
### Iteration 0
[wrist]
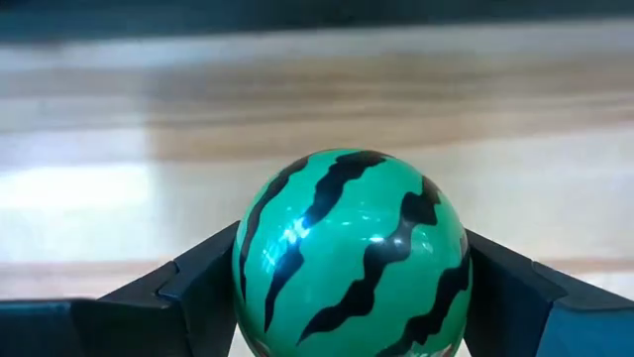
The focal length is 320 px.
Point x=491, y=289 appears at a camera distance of 7.7 cm.
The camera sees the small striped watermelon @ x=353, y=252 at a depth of 6.3 cm.
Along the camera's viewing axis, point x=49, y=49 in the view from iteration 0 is 9.2 cm out.
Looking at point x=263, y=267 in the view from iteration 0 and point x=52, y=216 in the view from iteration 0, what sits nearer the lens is point x=263, y=267 in the view from iteration 0.

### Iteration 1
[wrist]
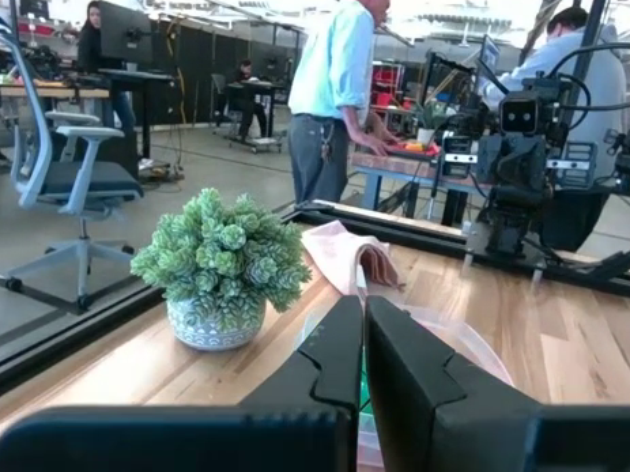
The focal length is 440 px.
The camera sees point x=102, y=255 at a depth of 215.8 cm.
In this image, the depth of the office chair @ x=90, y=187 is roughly 190.2 cm.
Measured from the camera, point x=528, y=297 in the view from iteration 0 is 6.6 cm away.
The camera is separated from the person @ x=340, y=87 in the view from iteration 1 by 165.9 cm.
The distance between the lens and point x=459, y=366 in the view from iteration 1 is 6.9 cm.
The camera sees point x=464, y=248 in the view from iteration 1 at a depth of 74.1 cm.
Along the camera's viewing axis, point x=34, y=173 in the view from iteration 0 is 10.5 cm out.
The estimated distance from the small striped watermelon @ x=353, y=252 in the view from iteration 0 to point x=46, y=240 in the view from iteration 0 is 11.5 cm.
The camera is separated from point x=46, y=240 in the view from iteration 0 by 11.2 cm.
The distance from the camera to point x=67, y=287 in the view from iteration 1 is 198.6 cm.
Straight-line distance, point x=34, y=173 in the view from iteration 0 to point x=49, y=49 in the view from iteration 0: 4.1 cm.
